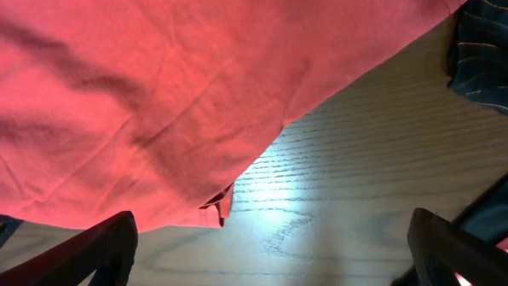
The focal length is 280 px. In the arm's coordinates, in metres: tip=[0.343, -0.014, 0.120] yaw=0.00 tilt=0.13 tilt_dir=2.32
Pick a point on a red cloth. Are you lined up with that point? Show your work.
Red cloth: at (162, 71)
Spot straight below the gripper: (285, 123)
Offset right in the picture ≈ -0.096 m
Offset up in the picture ≈ 0.038 m
Picture right, in the arm's axes = (cos(yaw), sin(yaw)) = (cos(0.00), sin(0.00)) = (1.000, 0.000)
Picture up, in the arm's axes = (-sin(yaw), cos(yaw)) = (0.000, 1.000)
Move = offset right × picture right + offset up × picture up = -0.096 × (1.000, 0.000) + 0.038 × (0.000, 1.000) = (-0.096, 0.038) m
Target = tip + move = (0.343, -0.014) + (-0.096, 0.038) = (0.247, 0.024) m
Distance to move = √((-0.096)² + 0.038²) = 0.103 m
Lined up (within 0.02 m)? 0.103 ≥ 0.02, so no
